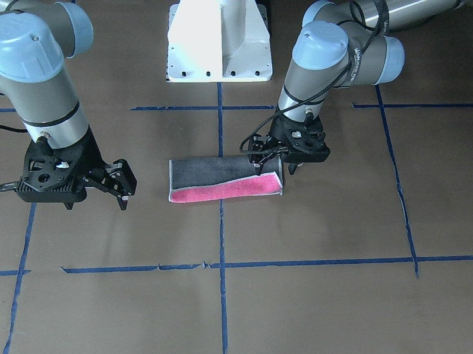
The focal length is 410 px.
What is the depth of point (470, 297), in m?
0.828
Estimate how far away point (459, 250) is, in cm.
87.1
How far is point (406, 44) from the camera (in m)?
1.113
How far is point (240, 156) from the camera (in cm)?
91.8
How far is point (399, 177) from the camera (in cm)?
93.7
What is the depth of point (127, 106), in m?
0.983
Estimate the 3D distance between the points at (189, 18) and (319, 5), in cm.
36.7
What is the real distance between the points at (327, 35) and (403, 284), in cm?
50.7
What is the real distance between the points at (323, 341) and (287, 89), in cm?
46.9
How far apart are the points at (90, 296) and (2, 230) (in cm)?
24.4
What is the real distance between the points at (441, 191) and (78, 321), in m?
0.814
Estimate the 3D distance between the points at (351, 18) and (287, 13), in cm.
45.6
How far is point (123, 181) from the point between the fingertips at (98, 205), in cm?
10.2
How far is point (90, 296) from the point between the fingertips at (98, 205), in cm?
20.3
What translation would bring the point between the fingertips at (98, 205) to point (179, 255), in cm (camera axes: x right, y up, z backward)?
11.6, -9.9, -13.5
